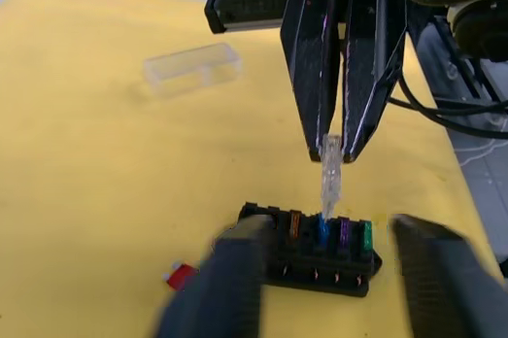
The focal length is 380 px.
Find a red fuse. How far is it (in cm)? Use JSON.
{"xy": [173, 280], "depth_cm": 24.3}
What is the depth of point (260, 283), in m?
0.07
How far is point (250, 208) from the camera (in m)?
0.25
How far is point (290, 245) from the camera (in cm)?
23.8
